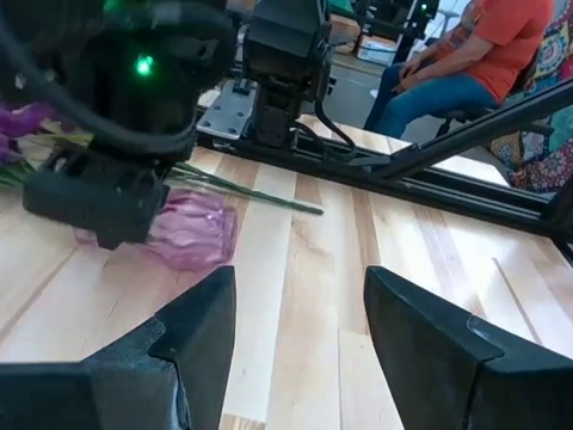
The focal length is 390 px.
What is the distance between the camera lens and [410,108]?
1.77 metres

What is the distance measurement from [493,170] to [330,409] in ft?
1.68

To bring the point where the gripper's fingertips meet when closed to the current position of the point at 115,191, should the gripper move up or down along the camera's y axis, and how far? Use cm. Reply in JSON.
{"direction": "up", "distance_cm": 3.0}

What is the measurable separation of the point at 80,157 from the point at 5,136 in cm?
19.1

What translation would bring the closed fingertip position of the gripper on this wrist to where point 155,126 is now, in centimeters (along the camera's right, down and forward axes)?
(-7.4, -6.8, 9.4)

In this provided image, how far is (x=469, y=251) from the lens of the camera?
0.41 meters

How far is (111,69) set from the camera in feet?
0.62

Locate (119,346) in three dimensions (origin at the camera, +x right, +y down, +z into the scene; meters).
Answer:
(-0.028, 0.022, 0.062)

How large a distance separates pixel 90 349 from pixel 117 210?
106mm

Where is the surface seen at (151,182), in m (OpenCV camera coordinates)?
(-0.064, -0.015, 0.179)

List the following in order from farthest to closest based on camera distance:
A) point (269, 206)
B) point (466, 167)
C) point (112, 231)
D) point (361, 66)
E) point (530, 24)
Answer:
1. point (361, 66)
2. point (530, 24)
3. point (466, 167)
4. point (269, 206)
5. point (112, 231)

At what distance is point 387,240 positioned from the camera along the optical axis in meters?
0.39

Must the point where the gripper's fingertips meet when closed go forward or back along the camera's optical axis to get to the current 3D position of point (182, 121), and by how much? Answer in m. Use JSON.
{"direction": "forward", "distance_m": 0.100}

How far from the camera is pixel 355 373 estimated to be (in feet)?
0.83

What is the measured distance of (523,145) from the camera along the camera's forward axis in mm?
2906

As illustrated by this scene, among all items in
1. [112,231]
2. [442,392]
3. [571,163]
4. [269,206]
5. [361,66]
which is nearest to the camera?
[442,392]

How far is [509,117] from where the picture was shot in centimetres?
40.7

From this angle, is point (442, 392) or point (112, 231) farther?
point (112, 231)

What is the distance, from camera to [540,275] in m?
0.41

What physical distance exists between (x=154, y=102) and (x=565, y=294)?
16.32 inches

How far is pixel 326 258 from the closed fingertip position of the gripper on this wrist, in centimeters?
23.3

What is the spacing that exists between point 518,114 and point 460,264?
0.546ft

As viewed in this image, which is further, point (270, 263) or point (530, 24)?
point (530, 24)

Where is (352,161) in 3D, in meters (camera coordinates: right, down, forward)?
(0.076, -0.062, 0.457)

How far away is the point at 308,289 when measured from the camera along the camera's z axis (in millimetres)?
304

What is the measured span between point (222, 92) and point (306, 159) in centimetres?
17.7

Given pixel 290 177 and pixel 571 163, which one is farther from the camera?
pixel 571 163
